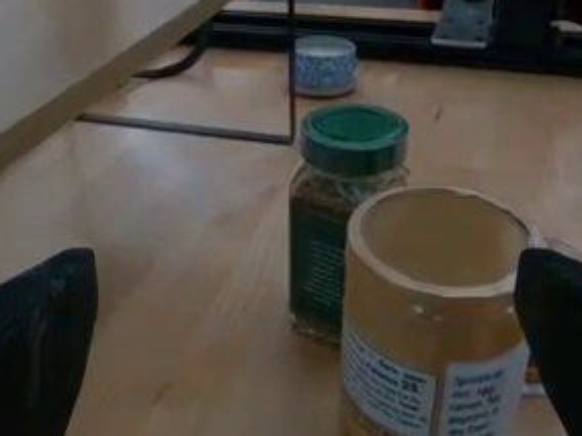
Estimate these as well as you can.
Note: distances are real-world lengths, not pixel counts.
| measured distance the spot at (554, 101) to the spot at (171, 391) | 42.5 cm |
| measured distance the spot at (488, 218) to the spot at (564, 50) | 46.9 cm |
| measured distance the spot at (244, 398) to the spot at (392, 211) | 12.6 cm |
| range to the spot at (488, 218) | 21.8 cm |
| estimated depth of the spot at (244, 398) | 30.1 cm |
| farther from viewpoint the spot at (554, 101) vs the spot at (187, 60) | The spot at (187, 60) |
| farthest of the spot at (171, 391) and the spot at (392, 211) | The spot at (171, 391) |
| the spot at (564, 50) depth estimate | 61.8 cm |
